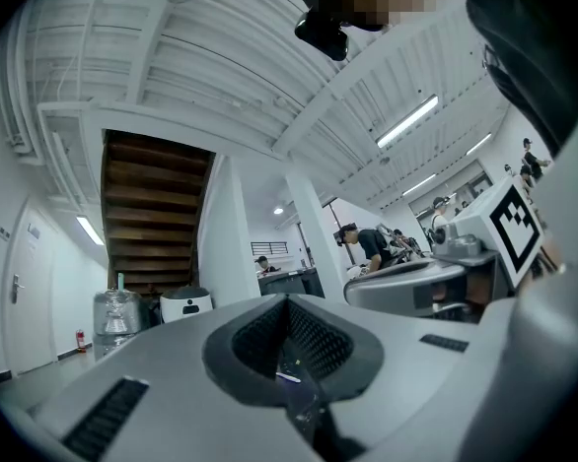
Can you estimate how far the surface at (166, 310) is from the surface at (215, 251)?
0.81 metres
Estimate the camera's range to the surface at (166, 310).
1.05 metres
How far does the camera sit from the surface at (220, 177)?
1.66 metres
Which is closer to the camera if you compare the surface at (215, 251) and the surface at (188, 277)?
the surface at (215, 251)
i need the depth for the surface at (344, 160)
2.34 metres
